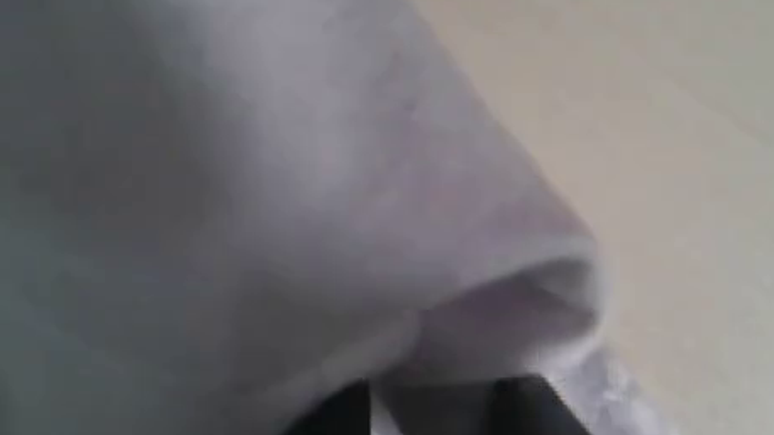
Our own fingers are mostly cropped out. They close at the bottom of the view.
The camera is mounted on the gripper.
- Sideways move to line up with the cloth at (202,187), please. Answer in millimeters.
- The left/right gap between the gripper fingers and the cloth at (202,187) measures 31 mm left.
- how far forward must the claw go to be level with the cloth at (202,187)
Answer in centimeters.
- Looking down the gripper's axis, the fingertips are behind the cloth at (202,187) by 0.9 cm.
